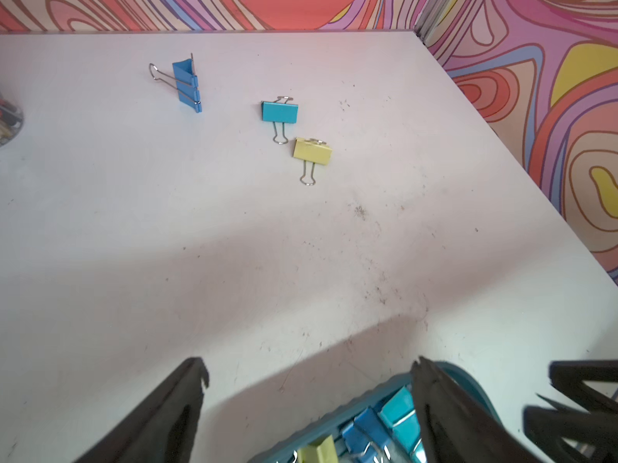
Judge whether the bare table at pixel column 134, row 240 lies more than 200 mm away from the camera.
Yes.
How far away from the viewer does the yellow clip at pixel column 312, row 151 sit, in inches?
14 in.
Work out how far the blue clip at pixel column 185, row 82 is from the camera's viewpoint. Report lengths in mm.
321 mm.
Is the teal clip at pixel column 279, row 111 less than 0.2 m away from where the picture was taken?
No.
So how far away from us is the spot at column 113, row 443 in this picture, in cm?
6 cm.
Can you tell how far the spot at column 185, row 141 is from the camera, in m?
0.33 m.
